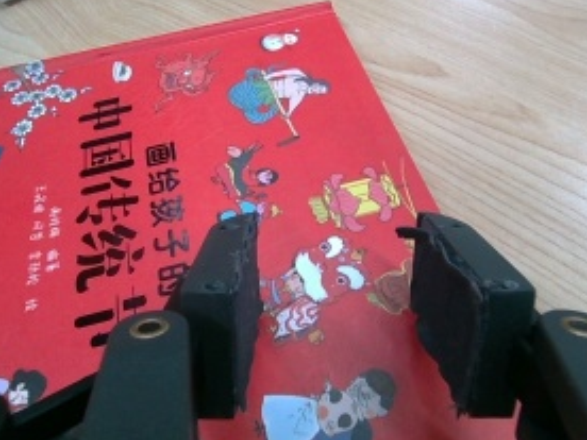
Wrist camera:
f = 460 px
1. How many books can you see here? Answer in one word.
One
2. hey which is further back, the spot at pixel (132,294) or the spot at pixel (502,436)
spot at pixel (132,294)
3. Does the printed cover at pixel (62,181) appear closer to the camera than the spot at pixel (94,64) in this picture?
Yes.
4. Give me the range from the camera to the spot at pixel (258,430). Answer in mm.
99
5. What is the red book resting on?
A light wood-grain surface
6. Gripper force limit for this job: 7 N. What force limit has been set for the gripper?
7 N
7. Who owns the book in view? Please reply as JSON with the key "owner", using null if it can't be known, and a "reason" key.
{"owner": null, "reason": "The photo does not show who owns the book."}
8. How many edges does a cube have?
12 edges
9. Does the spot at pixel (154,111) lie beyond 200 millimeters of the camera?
No.
